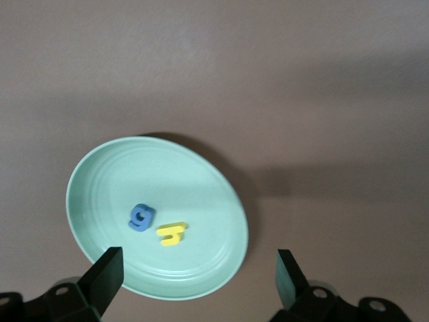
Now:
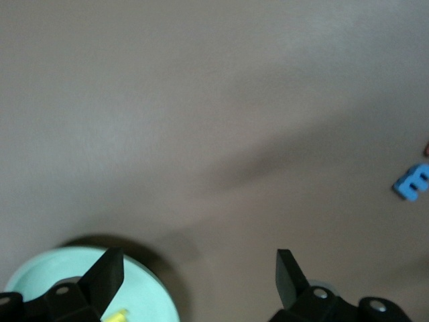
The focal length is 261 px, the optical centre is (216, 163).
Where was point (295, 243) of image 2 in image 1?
[398, 223]
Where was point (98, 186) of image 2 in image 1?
[213, 79]
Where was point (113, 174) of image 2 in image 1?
[236, 71]
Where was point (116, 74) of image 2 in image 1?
out of view
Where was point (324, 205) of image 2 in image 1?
out of view
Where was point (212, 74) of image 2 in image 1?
out of view
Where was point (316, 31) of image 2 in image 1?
out of view
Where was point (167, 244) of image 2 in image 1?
[260, 172]
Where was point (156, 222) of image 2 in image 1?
[259, 144]
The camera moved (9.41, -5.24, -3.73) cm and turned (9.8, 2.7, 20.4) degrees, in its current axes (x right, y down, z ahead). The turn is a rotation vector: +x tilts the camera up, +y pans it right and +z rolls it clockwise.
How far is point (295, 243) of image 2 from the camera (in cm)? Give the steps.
In image 1: (398, 223)
Lens distortion: small
Corrected for the turn = (398, 223) rotated by (-9.8, -2.7, -20.4) degrees = (403, 202)
Shift in x = 403 − 295 = 108 px
Pixels from centre = 403 − 216 = 187 px
Depth = (focal length × move right − pixels from centre × move ahead) ÷ shift = (261 × 9.41 − 187 × (-3.73)) ÷ 108 = (2456.01 − (-697.51)) ÷ 108 = 3153.52 ÷ 108 = 29.2 cm
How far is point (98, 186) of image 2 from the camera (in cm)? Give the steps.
In image 1: (213, 79)
Lens distortion: small
Corrected for the turn = (213, 79) rotated by (-9.8, -2.7, -20.4) degrees = (181, 133)
Shift in x = 181 − 98 = 83 px
Pixels from centre = 181 − 216 = -35 px
Depth = (focal length × move right − pixels from centre × move ahead) ÷ shift = (261 × 9.41 − (-35) × (-3.73)) ÷ 83 = (2456.01 − 130.55) ÷ 83 = 2325.46 ÷ 83 = 28.0 cm
